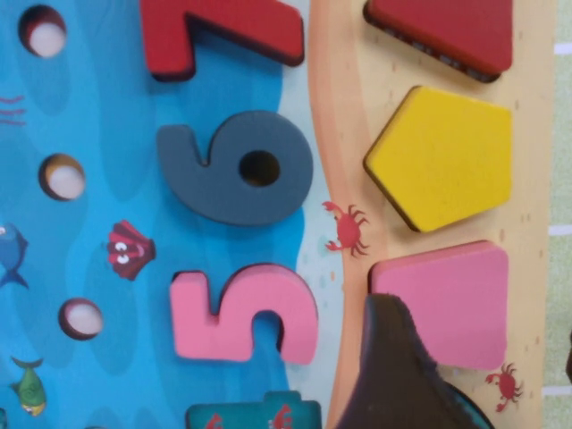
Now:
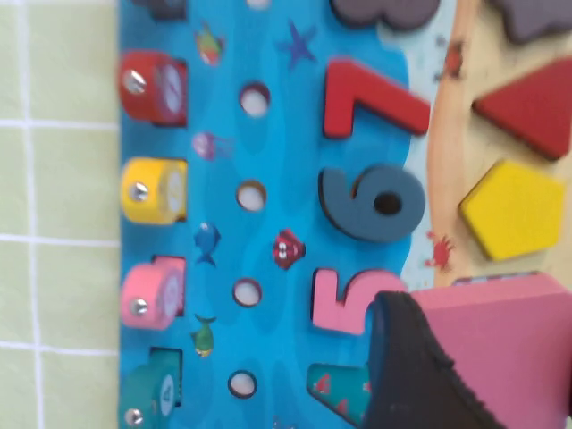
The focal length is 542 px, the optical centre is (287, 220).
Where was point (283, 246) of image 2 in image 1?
[122, 246]
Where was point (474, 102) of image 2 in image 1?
[365, 5]
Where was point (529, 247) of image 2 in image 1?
[466, 209]
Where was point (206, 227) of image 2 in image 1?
[3, 231]
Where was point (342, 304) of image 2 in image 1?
[216, 320]
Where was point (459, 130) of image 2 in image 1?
[351, 48]
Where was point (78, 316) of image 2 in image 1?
out of view
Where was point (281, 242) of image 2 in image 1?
[117, 241]
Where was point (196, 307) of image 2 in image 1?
[10, 347]
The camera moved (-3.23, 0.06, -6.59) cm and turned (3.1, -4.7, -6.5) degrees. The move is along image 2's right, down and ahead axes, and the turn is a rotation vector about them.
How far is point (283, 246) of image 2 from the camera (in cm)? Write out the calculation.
In image 1: (122, 246)
Lens distortion: small
With the camera's turn undone = (122, 246) rotated by (-3.1, 4.7, 6.5) degrees = (166, 259)
Shift in x = 166 - 283 = -117 px
Pixels from centre = 166 - 287 = -121 px
Depth = (focal length * move right - pixels from centre * move ahead) / shift = (542 * (-3.23) - (-121) * (-6.59)) / (-117) = (-1750.66 - 797.39) / (-117) = -2548.05 / (-117) = 21.8 cm
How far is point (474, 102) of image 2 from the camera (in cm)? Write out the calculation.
In image 1: (365, 5)
Lens distortion: small
With the camera's turn undone = (365, 5) rotated by (-3.1, 4.7, 6.5) degrees = (431, 48)
Shift in y = 48 - 102 = -54 px
Pixels from centre = 48 - 220 = -172 px
Depth = (focal length * move down - pixels from centre * move ahead) / shift = (542 * 0.06 - (-172) * (-6.59)) / (-54) = (32.52 - 1133.48) / (-54) = -1100.96 / (-54) = 20.4 cm
